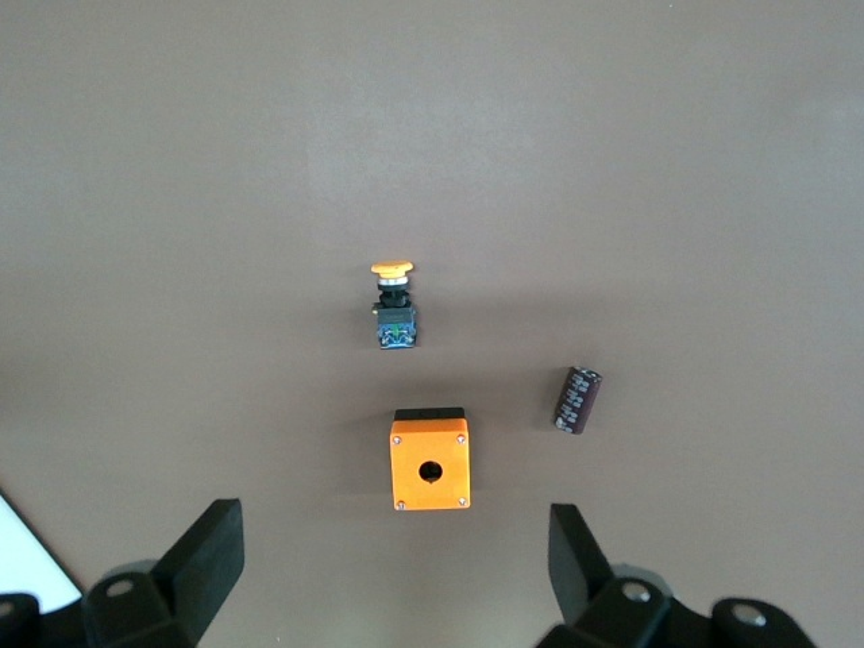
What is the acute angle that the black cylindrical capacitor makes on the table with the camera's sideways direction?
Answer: 72°
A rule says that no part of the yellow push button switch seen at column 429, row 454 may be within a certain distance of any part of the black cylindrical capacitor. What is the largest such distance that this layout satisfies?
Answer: 9.1 cm
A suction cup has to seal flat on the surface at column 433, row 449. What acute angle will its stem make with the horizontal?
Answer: 88°
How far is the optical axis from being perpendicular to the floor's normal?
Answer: 78°
